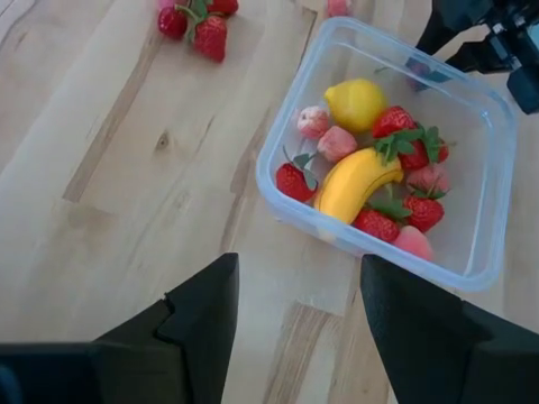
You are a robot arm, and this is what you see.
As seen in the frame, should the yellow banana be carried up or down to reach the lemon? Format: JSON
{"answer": "up"}

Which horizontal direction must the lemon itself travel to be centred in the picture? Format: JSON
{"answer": "left"}

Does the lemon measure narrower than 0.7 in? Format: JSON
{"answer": false}

